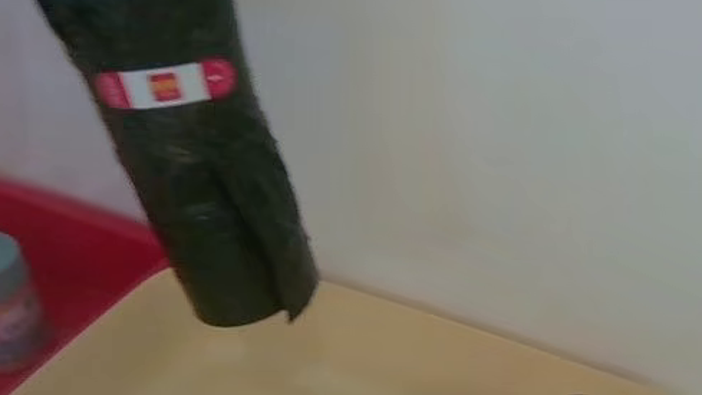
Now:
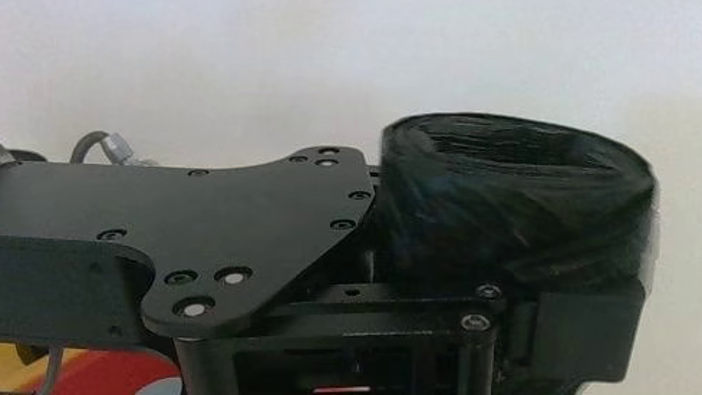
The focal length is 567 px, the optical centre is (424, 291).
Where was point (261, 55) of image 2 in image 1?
out of view
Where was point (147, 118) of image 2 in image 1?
out of view
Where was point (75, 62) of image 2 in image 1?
out of view
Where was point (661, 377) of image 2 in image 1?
[417, 130]
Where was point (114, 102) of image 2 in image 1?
out of view
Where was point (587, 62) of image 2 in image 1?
out of view
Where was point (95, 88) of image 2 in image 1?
out of view
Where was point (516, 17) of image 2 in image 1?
out of view
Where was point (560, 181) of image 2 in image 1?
out of view
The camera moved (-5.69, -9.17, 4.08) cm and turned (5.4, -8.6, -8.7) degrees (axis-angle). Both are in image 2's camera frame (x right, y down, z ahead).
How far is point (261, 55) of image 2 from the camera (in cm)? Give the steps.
Same point in image 1: out of view, so can't triangulate
Depth ≈ 30.0 cm
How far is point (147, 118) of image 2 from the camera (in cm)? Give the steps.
Same point in image 1: out of view, so can't triangulate
Depth ≈ 37.4 cm
